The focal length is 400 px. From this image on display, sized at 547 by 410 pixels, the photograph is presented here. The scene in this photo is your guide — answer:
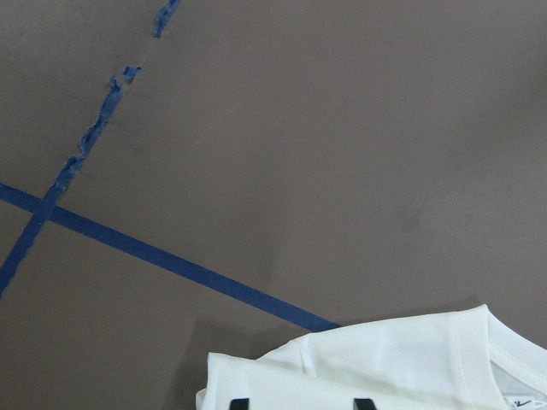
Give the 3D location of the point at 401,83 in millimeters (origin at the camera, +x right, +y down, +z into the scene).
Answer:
(97, -95, 303)

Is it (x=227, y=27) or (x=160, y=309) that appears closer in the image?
(x=160, y=309)

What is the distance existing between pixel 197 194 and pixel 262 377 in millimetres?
119

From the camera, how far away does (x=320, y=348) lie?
239mm

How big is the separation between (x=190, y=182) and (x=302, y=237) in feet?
0.271

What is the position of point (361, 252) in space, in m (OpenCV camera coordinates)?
(0.058, 0.030, 0.262)

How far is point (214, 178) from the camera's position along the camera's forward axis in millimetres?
265

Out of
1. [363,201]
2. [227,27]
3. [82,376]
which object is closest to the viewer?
[82,376]

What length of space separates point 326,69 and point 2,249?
24.8cm

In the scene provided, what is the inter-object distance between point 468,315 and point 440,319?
0.75 inches

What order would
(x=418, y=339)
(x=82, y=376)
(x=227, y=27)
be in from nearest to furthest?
(x=82, y=376)
(x=418, y=339)
(x=227, y=27)

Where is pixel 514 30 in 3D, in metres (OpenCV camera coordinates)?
(0.202, -0.149, 0.332)

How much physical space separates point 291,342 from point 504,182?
194 millimetres

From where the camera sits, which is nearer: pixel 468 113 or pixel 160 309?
pixel 160 309

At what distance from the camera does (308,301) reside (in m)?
0.249

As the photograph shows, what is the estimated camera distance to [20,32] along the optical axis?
0.279 m

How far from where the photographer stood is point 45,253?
239 millimetres

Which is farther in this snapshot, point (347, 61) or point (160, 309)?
point (347, 61)

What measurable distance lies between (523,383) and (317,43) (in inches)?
10.70

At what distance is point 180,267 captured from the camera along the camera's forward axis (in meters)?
0.246

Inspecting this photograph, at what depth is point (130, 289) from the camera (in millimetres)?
239

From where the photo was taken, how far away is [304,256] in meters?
0.257

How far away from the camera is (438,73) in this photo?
0.310 meters
